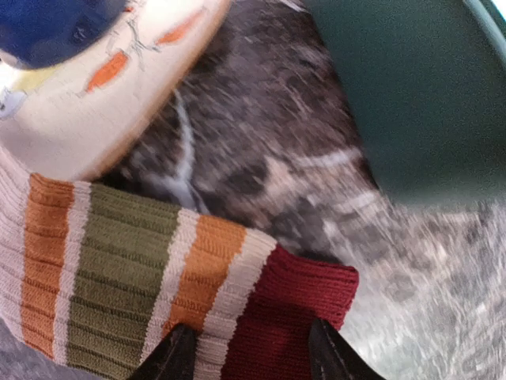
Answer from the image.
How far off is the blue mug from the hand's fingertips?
About 14.4 cm straight-line.

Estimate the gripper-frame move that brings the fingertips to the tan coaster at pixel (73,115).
Go 7.7 cm left, 7.4 cm up and 4.2 cm forward.

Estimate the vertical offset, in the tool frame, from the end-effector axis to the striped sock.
Moving 2.3 cm up aligns it.

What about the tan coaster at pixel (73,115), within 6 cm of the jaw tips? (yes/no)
No

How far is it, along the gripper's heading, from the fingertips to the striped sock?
0.7 cm more.

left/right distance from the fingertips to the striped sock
From here, 5.3 cm left.

